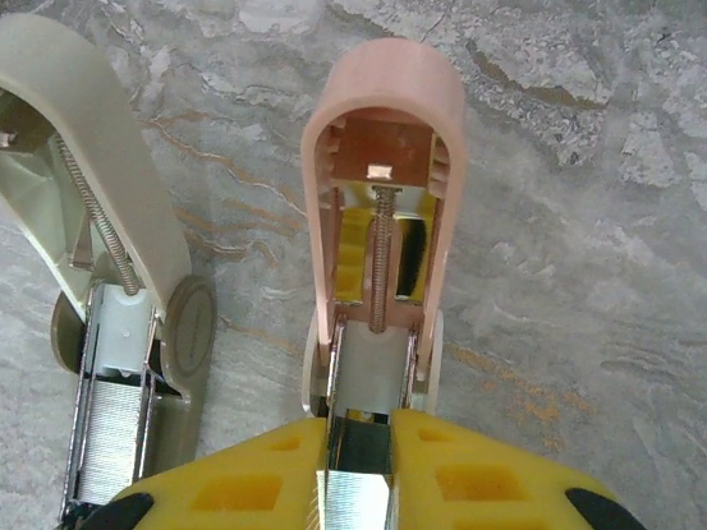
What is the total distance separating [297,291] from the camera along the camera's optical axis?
12.8 centimetres

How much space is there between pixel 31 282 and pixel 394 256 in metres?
0.105

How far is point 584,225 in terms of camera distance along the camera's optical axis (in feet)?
0.408

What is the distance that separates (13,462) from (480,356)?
0.120 m

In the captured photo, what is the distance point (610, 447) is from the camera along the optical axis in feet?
0.381

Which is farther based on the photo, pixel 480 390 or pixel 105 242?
pixel 480 390

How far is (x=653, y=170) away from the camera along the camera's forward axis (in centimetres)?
12.5

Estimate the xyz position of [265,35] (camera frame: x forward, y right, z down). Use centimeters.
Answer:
(14.0, -2.5, -6.6)

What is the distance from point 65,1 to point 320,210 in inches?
5.22

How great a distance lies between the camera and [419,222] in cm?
8.3

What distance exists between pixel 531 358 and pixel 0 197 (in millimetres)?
114

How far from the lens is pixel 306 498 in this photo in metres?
0.064

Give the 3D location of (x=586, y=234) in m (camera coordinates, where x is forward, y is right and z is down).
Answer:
(0.124, 0.058, -0.008)

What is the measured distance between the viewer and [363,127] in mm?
71

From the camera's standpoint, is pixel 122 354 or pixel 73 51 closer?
pixel 73 51

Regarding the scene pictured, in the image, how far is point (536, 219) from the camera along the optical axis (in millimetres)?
126

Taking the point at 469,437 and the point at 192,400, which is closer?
the point at 469,437

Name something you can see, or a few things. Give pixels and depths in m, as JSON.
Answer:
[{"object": "stapler", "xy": [385, 134], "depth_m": 0.072}, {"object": "bench", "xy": [607, 134], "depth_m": 0.128}]
